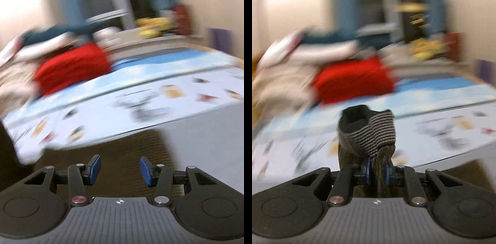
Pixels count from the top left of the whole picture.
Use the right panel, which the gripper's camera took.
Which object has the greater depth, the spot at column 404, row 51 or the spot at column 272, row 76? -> spot at column 404, row 51
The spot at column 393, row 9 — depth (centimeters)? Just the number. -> 173.7
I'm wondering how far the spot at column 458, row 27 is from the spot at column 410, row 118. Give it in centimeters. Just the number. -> 156.6
